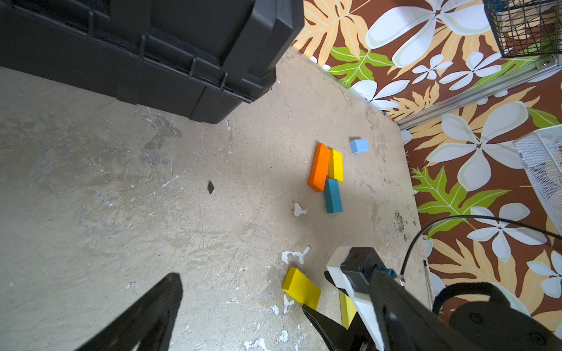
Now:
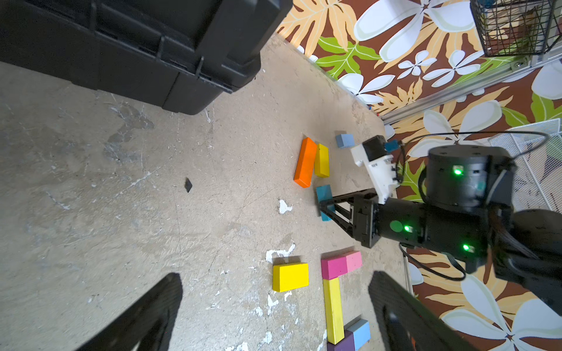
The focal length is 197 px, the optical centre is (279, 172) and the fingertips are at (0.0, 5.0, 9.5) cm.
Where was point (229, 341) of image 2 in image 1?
[247, 336]
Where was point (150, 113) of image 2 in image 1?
[178, 123]
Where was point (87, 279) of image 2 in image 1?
[126, 267]
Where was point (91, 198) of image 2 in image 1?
[130, 197]
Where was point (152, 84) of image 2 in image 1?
[181, 97]
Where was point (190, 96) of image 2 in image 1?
[214, 107]
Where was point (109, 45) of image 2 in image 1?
[152, 67]
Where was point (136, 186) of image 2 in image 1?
[166, 187]
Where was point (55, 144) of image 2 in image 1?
[103, 151]
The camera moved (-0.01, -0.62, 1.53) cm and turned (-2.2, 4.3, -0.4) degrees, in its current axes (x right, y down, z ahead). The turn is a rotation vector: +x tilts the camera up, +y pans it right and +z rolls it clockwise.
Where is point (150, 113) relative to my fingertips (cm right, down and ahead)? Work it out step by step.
Match in image 1: (178, 123)
Lens distortion: small
Corrected for the turn = (178, 123) rotated by (2.2, -4.3, 0.4) degrees = (158, 112)
Parallax in x = 158 - 150 = 8 px, too small to triangulate
Depth ≈ 21.4 cm
Right of the camera ≈ -14.0 cm
Down from the camera ≈ -6.0 cm
From the fingertips = (right, down, depth) - fingertips = (-14.0, -6.0, 21.4) - (0.0, 5.0, 9.5) = (-14.0, -11.0, 11.9) cm
Would closing now pinch that exact spot? no
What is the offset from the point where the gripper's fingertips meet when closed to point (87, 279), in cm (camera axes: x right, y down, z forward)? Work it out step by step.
Match in image 1: (126, 267)
Lens distortion: small
Corrected for the turn = (126, 267) rotated by (2.2, -4.3, 0.4) degrees = (103, 262)
Parallax in y = 262 - 279 = -17 px
Pixels from centre = 262 - 172 = 90 px
Depth = (focal length · move down - pixels from centre · move ahead) / parallax = (197 · (-0.62) - 90 · 1.53) / (-17) = (-122.14 - 137.7) / (-17) = -259.84 / (-17) = 15.3 cm
Right of the camera ≈ -15.0 cm
Down from the camera ≈ 7.8 cm
From the fingertips = (right, down, depth) - fingertips = (-15.0, 7.8, 15.3) - (0.0, 5.0, 9.5) = (-15.0, 2.8, 5.8) cm
Would closing now pinch that exact spot? no
